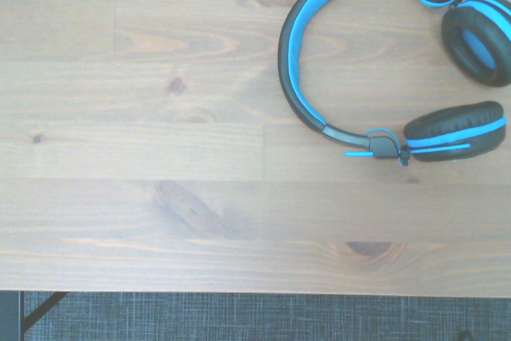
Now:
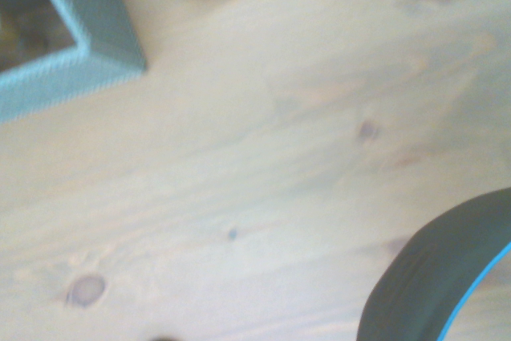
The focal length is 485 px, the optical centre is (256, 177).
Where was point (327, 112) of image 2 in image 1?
[151, 62]
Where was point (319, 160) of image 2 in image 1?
[132, 97]
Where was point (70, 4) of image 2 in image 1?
out of view
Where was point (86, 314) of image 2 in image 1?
out of view
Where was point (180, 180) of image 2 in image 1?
[15, 75]
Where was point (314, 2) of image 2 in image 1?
out of view
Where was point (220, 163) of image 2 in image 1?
[52, 72]
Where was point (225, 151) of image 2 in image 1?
[60, 64]
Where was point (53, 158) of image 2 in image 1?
out of view
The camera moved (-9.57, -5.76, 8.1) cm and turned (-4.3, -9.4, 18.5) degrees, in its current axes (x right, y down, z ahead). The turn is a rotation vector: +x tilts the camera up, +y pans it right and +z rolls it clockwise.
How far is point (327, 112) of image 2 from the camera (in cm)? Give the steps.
Same point in image 1: (151, 62)
Lens distortion: small
With the camera's turn undone = (151, 62) rotated by (4.3, 9.4, -18.5) degrees = (193, 54)
Shift in x = 193 - 327 = -134 px
Pixels from centre = 193 - 256 = -63 px
Depth = (focal length * move right - pixels from centre * move ahead) / shift = (485 * (-9.57) - (-63) * 8.1) / (-134) = (-4641.45 - (-510.3)) / (-134) = -4131.15 / (-134) = 30.8 cm
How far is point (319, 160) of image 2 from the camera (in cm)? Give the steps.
Same point in image 1: (132, 97)
Lens distortion: small
With the camera's turn undone = (132, 97) rotated by (4.3, 9.4, -18.5) degrees = (188, 93)
Shift in x = 188 - 319 = -131 px
Pixels from centre = 188 - 256 = -68 px
Depth = (focal length * move right - pixels from centre * move ahead) / shift = (485 * (-9.57) - (-68) * 8.1) / (-131) = (-4641.45 - (-550.8)) / (-131) = -4090.65 / (-131) = 31.2 cm
